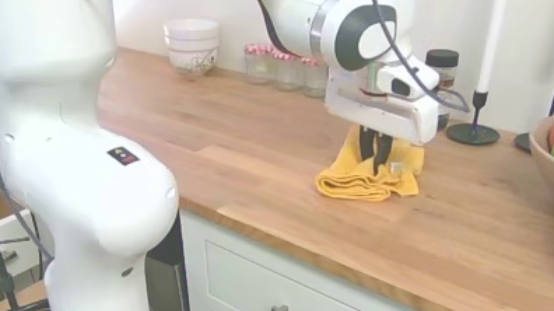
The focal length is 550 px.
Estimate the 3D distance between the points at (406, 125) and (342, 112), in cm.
12.5
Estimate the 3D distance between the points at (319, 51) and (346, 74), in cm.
16.1
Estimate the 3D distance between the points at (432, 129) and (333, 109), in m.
0.179
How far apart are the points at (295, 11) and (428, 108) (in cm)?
23.7
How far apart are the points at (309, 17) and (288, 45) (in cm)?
5.9
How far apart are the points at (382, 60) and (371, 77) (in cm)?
3.0
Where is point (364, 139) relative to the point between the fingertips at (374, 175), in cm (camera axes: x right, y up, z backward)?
-2.5, 5.7, 3.9
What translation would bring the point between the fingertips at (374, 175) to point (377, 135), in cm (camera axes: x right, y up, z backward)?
-0.9, 5.9, 6.4
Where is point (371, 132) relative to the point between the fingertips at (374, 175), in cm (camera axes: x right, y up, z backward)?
-1.7, 6.5, 5.8
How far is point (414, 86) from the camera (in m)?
0.781
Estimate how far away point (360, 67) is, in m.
0.738
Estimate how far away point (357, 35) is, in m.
0.700
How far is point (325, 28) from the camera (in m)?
0.712
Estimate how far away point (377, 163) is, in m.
0.926
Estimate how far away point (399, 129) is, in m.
0.848
